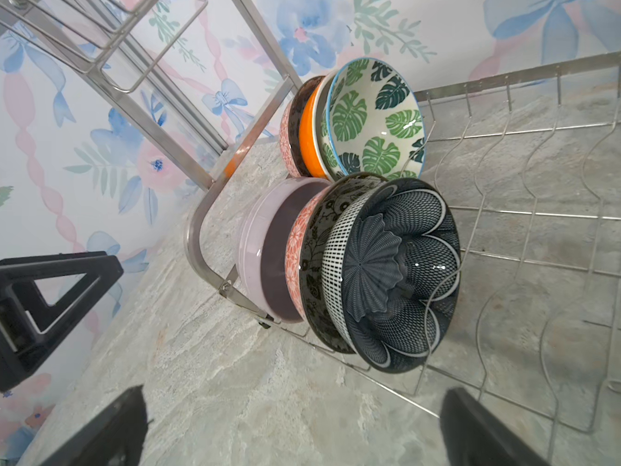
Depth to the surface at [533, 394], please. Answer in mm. 215mm
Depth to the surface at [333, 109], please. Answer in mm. 304mm
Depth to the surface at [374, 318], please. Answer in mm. 230mm
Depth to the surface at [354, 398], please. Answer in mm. 274mm
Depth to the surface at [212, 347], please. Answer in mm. 401mm
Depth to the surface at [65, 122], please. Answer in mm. 571mm
